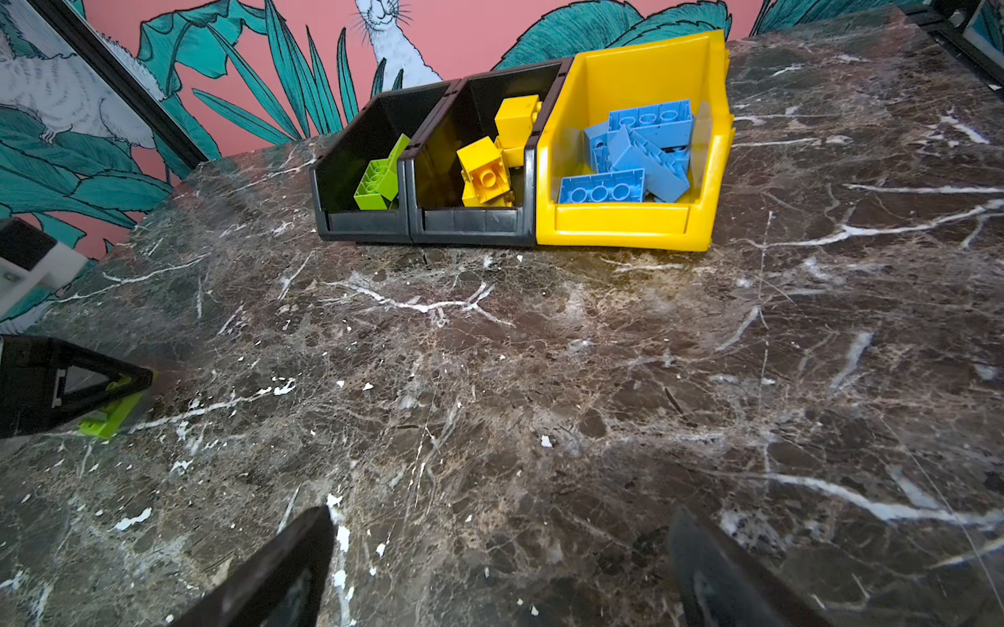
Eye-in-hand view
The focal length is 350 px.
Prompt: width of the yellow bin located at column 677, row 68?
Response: 12.2 cm.

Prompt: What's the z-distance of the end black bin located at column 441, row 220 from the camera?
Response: 30.8 cm.

